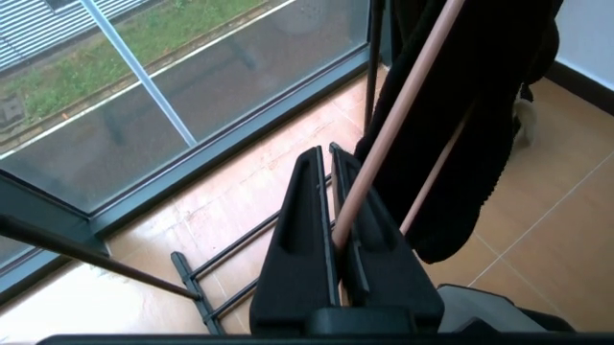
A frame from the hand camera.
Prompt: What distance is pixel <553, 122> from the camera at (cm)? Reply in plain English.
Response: About 134 centimeters.

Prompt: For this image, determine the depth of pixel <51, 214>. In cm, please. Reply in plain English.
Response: 101 centimeters, roughly.

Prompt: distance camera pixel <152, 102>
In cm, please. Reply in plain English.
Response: Pixel <152, 102> sits about 107 centimeters away.

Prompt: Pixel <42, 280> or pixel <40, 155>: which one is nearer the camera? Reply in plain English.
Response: Looks like pixel <40, 155>.

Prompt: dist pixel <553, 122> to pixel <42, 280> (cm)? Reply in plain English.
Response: The distance is about 218 centimeters.

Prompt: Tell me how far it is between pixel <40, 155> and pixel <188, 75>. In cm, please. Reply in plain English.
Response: About 51 centimeters apart.

